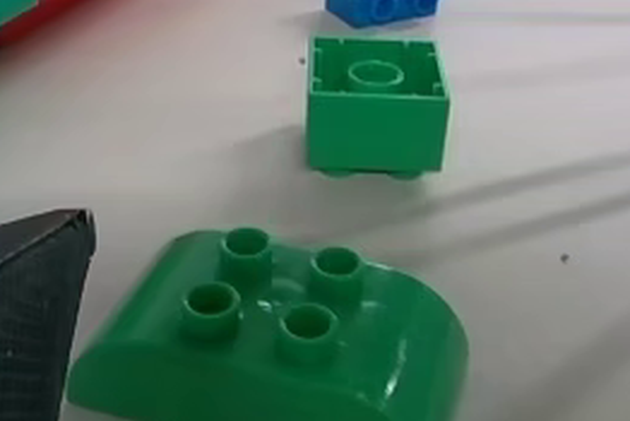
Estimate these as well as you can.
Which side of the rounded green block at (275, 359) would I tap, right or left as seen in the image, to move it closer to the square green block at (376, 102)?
left

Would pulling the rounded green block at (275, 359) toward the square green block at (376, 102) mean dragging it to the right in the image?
yes

